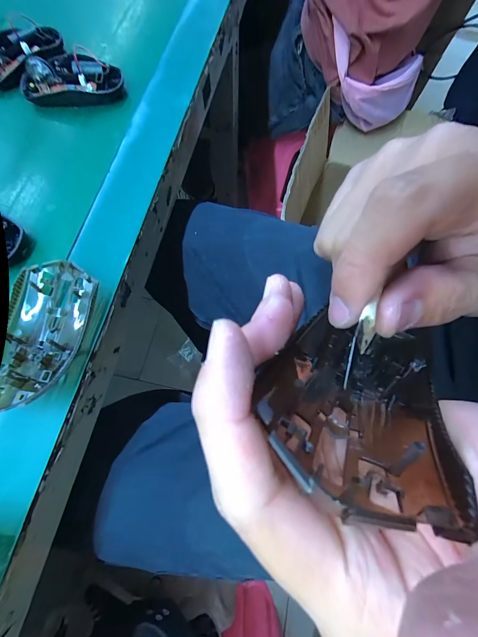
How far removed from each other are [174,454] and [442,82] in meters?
1.168

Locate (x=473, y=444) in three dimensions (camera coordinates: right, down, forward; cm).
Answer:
(6.4, 3.5, 7.4)

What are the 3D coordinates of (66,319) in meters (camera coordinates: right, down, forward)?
(-0.137, 0.001, 0.215)

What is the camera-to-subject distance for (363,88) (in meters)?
0.570

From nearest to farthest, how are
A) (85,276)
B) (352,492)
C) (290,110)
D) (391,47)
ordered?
(352,492), (85,276), (391,47), (290,110)

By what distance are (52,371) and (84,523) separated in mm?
178

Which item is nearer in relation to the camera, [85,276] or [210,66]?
[85,276]

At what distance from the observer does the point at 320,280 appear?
336mm

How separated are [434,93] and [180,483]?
3.903 ft

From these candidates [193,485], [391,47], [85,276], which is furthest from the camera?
[391,47]

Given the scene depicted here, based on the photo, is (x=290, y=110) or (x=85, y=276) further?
(x=290, y=110)

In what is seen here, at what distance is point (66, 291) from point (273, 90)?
0.729 m

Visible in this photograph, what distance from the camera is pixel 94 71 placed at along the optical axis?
0.934ft

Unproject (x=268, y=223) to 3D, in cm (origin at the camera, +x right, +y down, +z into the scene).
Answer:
(3.8, -12.2, 34.9)

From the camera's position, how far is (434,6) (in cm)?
49.8

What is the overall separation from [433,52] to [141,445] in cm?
124.8

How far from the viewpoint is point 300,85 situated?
0.589 meters

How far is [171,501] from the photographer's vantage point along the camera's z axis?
238 millimetres

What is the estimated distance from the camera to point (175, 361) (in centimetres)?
94.5

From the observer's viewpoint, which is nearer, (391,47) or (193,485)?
(193,485)

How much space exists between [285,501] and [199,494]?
0.222 metres

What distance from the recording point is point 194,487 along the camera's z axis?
0.808ft

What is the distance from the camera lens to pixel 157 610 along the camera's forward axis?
0.383 meters
